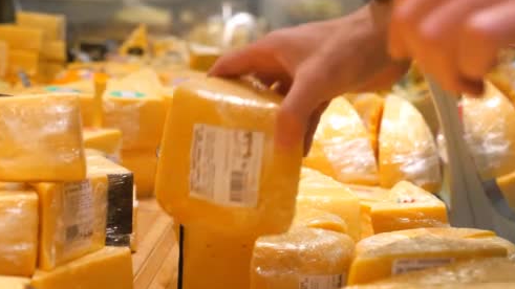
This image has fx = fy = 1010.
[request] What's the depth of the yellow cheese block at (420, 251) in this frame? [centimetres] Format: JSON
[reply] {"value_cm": 67.1}
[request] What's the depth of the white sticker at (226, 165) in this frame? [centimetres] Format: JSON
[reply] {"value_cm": 67.7}
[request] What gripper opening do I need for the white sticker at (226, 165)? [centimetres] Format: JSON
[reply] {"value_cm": 5.0}
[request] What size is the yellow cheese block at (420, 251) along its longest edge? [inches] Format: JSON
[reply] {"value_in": 4.2}
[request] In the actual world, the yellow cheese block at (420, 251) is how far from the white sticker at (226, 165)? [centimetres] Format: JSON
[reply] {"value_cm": 14.1}
